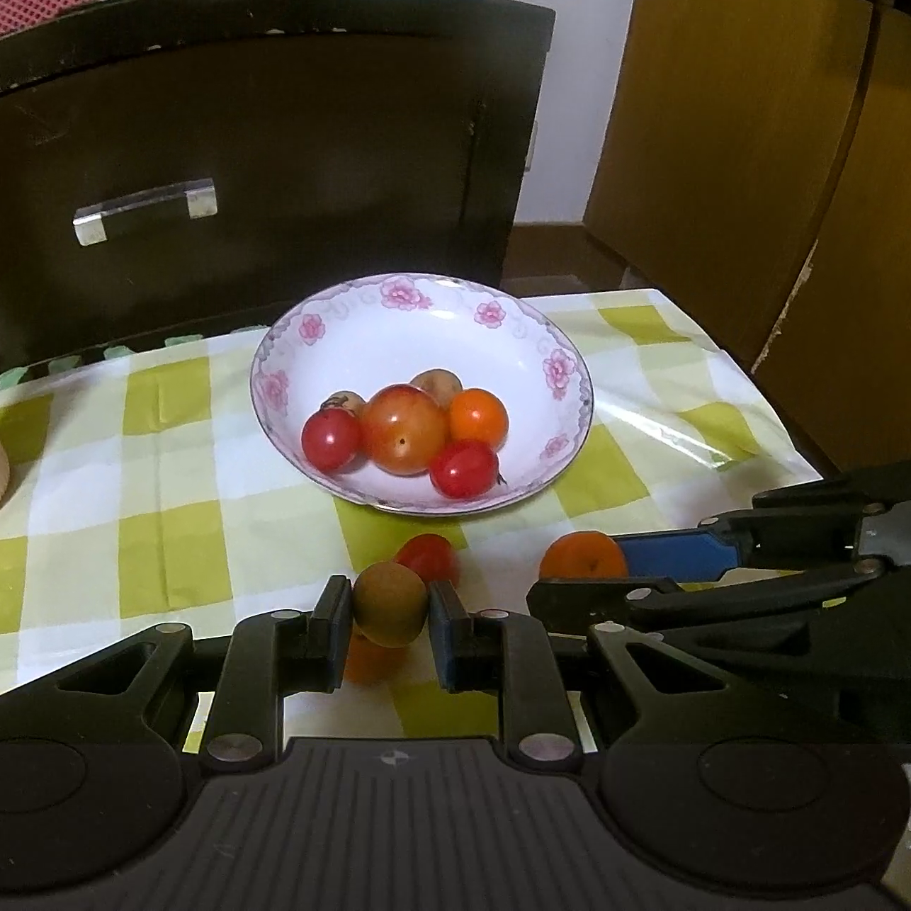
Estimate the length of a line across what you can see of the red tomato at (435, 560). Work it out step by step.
Physical span ≈ 2.8 cm
Opposite edges: (406, 541), (459, 577)
Span in the image = √((459 − 406)² + (577 − 541)²) = 64 px
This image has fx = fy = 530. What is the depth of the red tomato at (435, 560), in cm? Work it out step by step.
Depth = focal length × physical span ÷ span in the image = 530 × 2.8 ÷ 64 = 23.2 cm
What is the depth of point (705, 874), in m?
0.034
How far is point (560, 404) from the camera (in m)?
0.286
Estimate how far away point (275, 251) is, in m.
0.345
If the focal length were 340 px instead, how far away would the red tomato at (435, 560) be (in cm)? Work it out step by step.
Depth = focal length × physical span ÷ span in the image = 340 × 2.8 ÷ 64 = 14.9 cm
